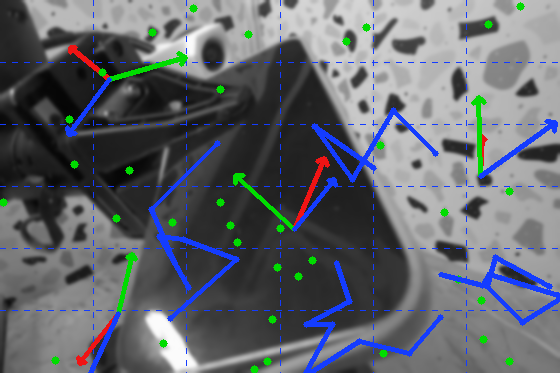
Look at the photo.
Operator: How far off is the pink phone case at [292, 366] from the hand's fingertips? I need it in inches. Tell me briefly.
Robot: My estimate: 1.7 inches.
